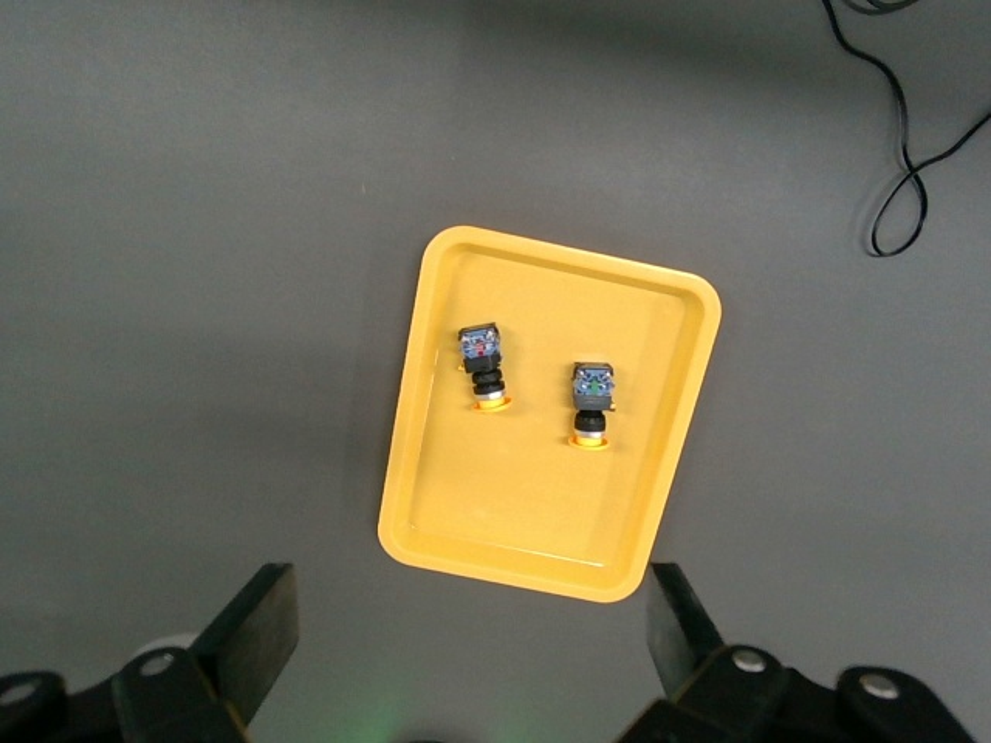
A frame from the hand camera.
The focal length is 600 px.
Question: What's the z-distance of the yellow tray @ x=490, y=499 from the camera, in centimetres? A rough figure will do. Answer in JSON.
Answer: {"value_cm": 60}

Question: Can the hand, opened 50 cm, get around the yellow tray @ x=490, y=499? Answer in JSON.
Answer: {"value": true}

